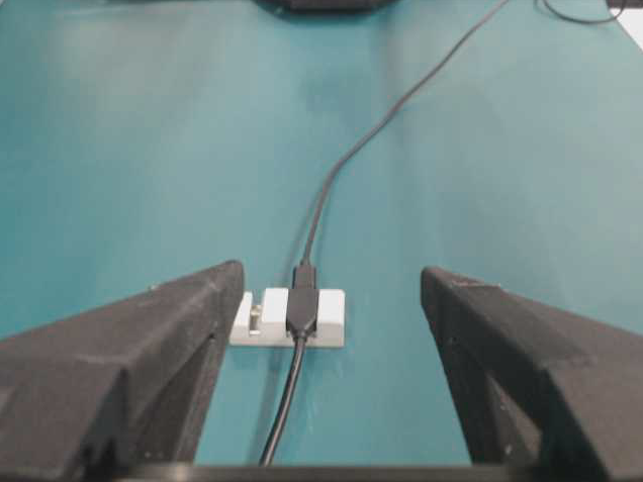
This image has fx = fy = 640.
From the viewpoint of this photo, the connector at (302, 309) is 35 centimeters away.
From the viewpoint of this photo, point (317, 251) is 42 centimeters away.
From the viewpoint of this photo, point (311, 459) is 31 centimeters away.
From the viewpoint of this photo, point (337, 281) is 40 centimeters away.
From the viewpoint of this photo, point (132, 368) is 9 centimeters away.
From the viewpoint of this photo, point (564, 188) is 47 centimeters away.
